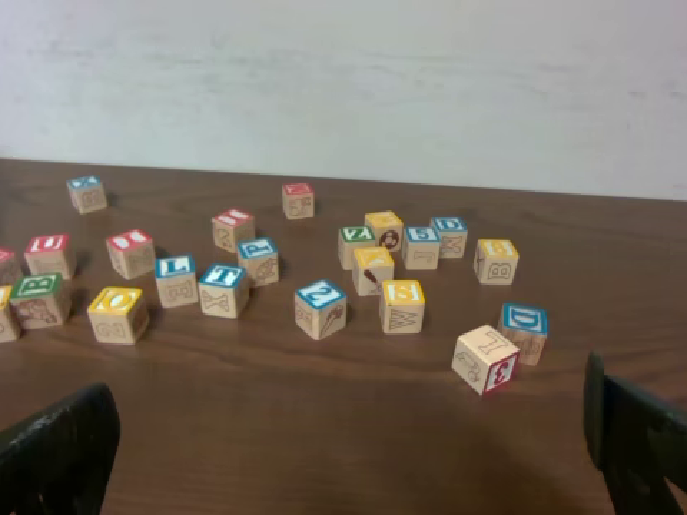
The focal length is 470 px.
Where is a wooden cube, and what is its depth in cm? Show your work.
Position in the image: (484, 362)
Edges: (461, 335), (507, 380)
Span in the image = sqrt((507 - 461)**2 + (380 - 335)**2) = 64 px
Actual span ~ 4.4 cm
Depth = focal length * actual span / span in the image = 470 * 4.4 / 64 = 32.3 cm
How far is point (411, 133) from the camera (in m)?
0.58
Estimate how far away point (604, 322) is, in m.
0.38
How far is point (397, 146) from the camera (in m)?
0.59
